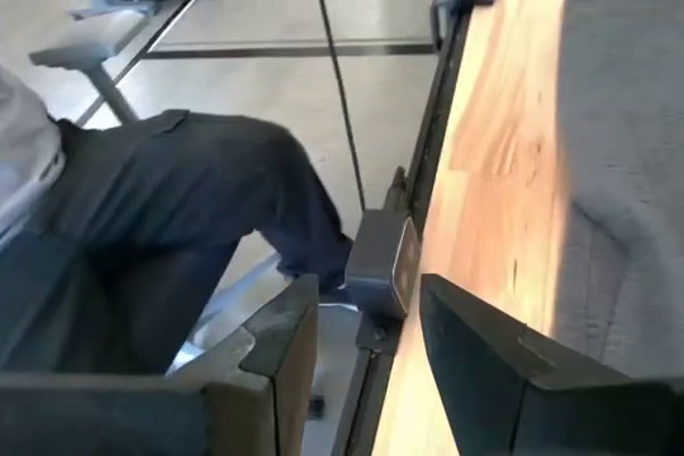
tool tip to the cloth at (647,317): 7.2 inches.
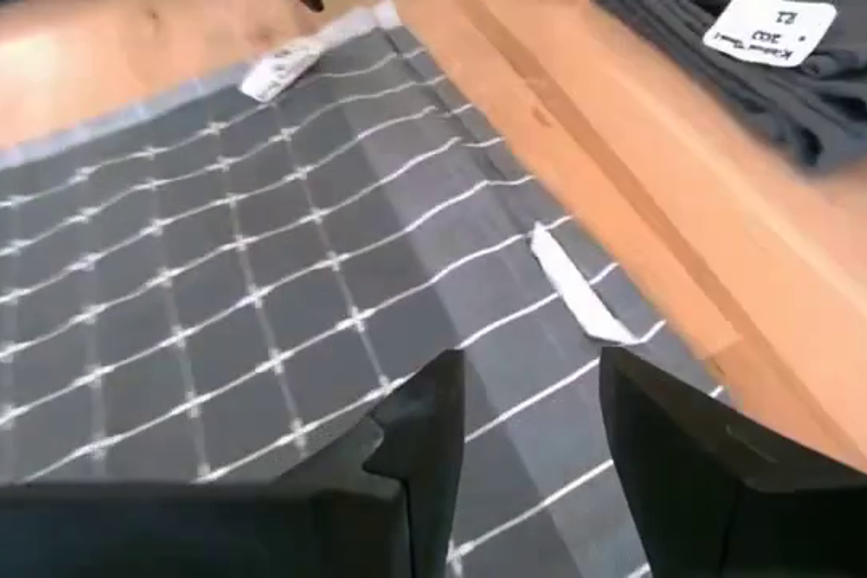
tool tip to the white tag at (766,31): 9.0 inches.
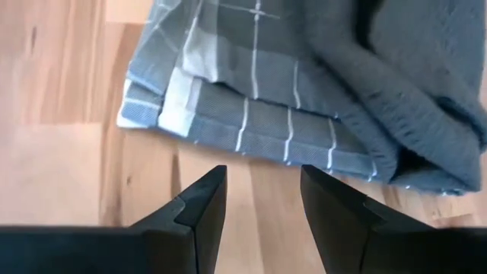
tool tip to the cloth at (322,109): 3.0 inches.
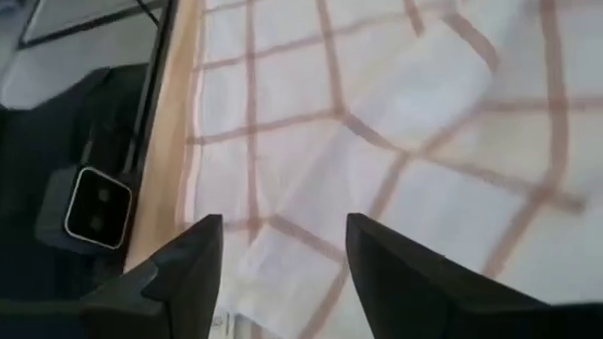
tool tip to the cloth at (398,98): 5.2 inches.
